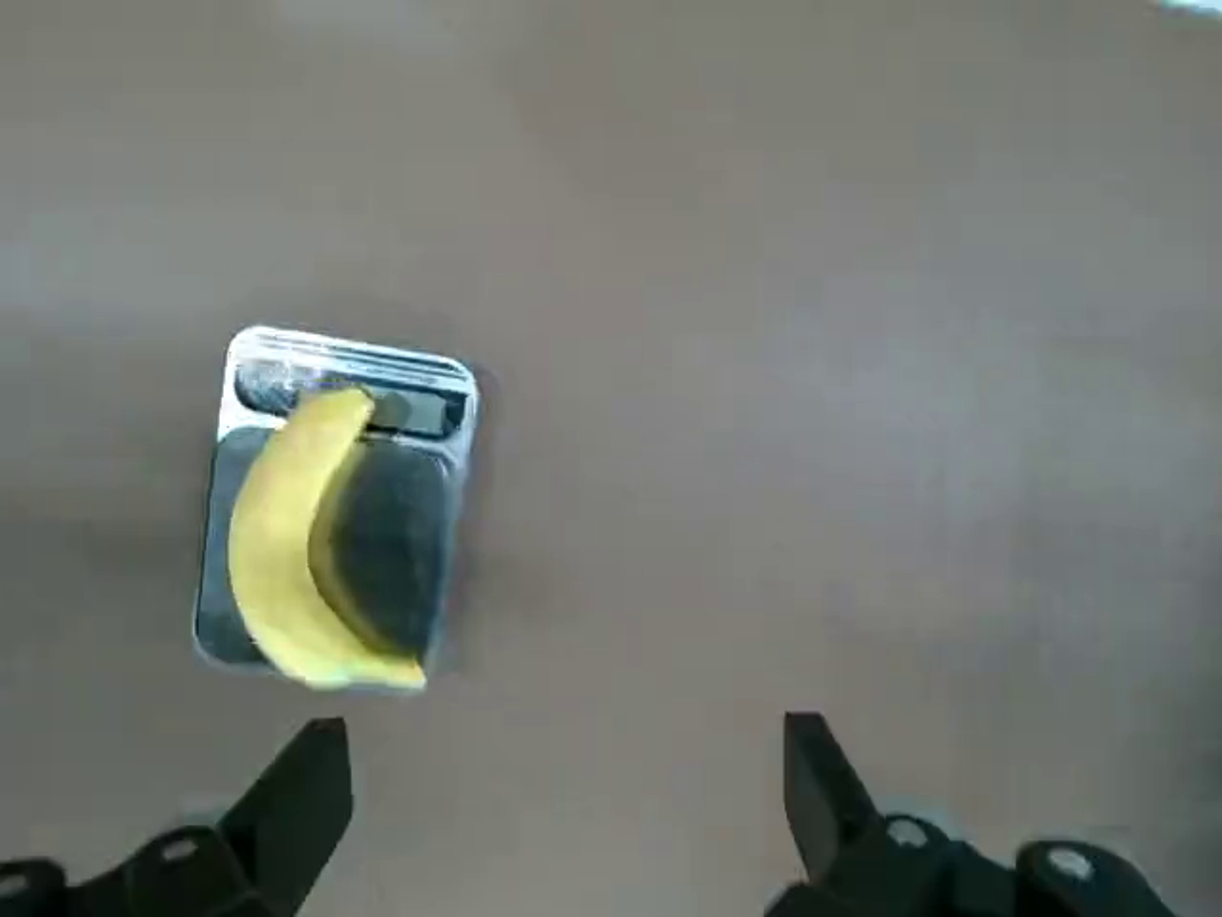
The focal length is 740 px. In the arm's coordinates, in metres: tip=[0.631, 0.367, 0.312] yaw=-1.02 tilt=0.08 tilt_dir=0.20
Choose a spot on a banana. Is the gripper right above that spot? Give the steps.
Banana: at (319, 644)
Going straight down, the gripper lands at: (587, 532)
Gap right in the image ≈ -0.147 m
Gap up in the image ≈ -0.053 m
Image right, in the arm's axes = (cos(yaw), sin(yaw)) = (cos(-1.02), sin(-1.02)) = (0.523, -0.852)
Image up, in the arm's axes = (-sin(yaw), cos(yaw)) = (0.852, 0.523)
Move = gap right * image right + gap up * image up = -0.147 * (0.523, -0.852) + (-0.053) * (0.852, 0.523) = (-0.122, 0.098) m
Target = tip + move = (0.631, 0.367) + (-0.122, 0.098) = (0.509, 0.465) m
Distance to move = sqrt((-0.122)^2 + 0.098^2) = 0.156 m
Lined up (within 0.02 m)? 0.156 >= 0.02, so no
